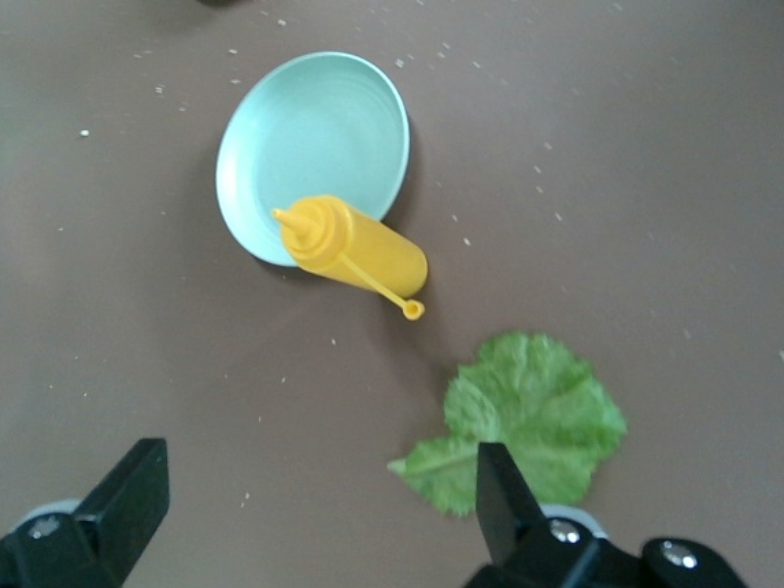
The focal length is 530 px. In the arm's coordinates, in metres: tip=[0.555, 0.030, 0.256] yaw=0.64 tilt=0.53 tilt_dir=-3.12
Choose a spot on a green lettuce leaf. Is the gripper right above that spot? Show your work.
Green lettuce leaf: pixel (529, 417)
Spot straight below the gripper: (493, 397)
Offset right in the picture: about 0.025 m
Offset up in the picture: about -0.013 m
Picture right, in the arm's axes = (cos(yaw), sin(yaw)) = (cos(0.64), sin(0.64)) = (0.802, 0.597)
Picture up, in the arm's axes = (-sin(yaw), cos(yaw)) = (-0.597, 0.802)
Move = offset right * picture right + offset up * picture up = 0.025 * (0.802, 0.597) + (-0.013) * (-0.597, 0.802) = (0.028, 0.004) m
Target = tip + move = (0.555, 0.030) + (0.028, 0.004) = (0.583, 0.034) m
Length of the move = sqrt(0.028^2 + 0.004^2) = 0.028 m
Lined up (within 0.02 m)? 0.028 >= 0.02, so no
